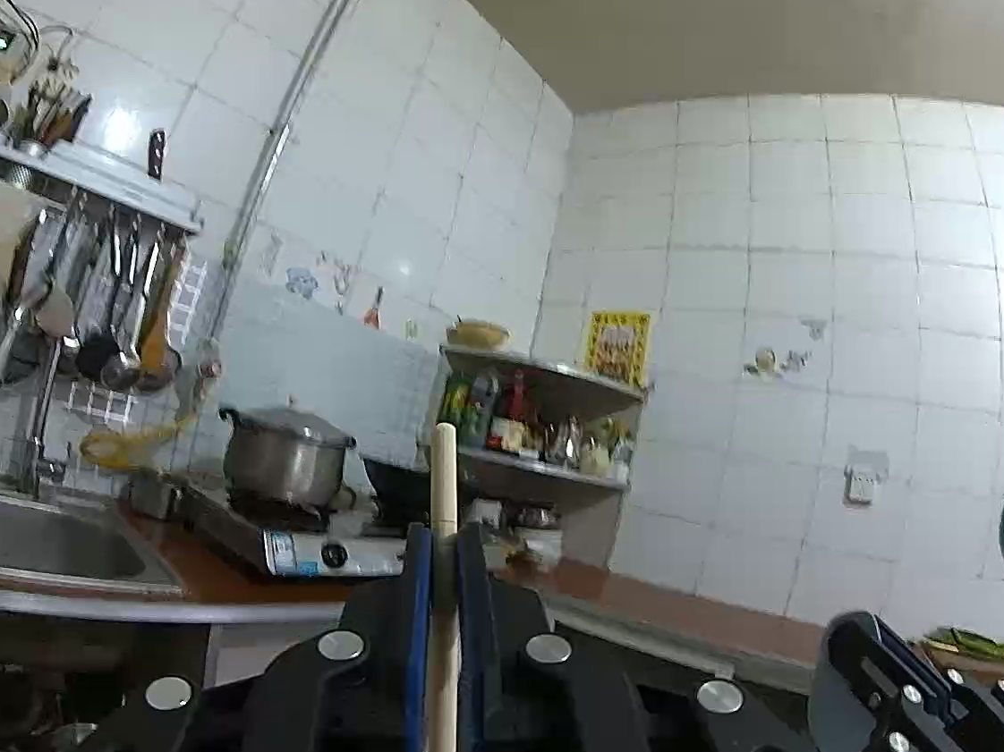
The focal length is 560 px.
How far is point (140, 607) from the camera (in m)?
0.61
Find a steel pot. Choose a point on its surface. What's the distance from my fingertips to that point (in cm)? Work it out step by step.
Where the fingertips would meet: pixel (441, 550), depth ≈ 13.1 cm
Steel pot: pixel (286, 454), depth ≈ 102.0 cm
Ahead = object depth - fingertip depth = 102.0 - 13.1 = 88.9 cm
Right of the fingertips ≈ -29.4 cm
Down from the fingertips ≈ 5.8 cm
Distance = √(ahead² + right² + down²) = √(88.9² + (-29.4)² + 5.8²) = 93.8 cm
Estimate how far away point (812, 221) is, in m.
1.60
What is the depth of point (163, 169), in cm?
109.3
